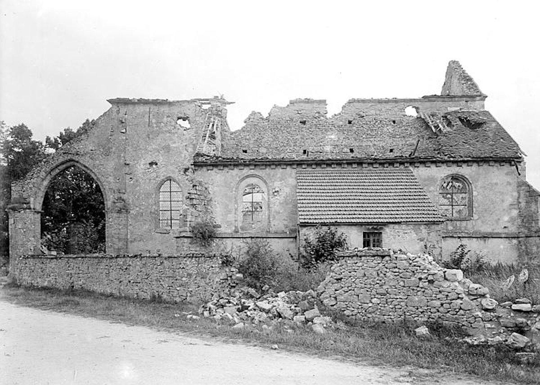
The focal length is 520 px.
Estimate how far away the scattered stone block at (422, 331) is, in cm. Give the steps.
Edge pixels: (414, 331), (429, 331)
Physical span ≈ 34.3 cm
Span in the image = 429 - 414 = 15 px
Depth = focal length · physical span / span in the image = 520 · 34.3 / 15 = 1189.1 cm
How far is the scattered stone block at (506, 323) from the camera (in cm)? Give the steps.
Edge pixels: (500, 323), (515, 323)
Physical span ≈ 33.1 cm
Span in the image = 515 - 500 = 15 px
Depth = focal length · physical span / span in the image = 520 · 33.1 / 15 = 1147.5 cm
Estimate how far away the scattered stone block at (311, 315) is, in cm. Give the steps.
Edge pixels: (305, 318), (319, 312)
Physical span ≈ 38.1 cm
Span in the image = √((319 - 305)² + (318 - 312)²) = 15 px
Depth = focal length · physical span / span in the image = 520 · 38.1 / 15 = 1320.8 cm
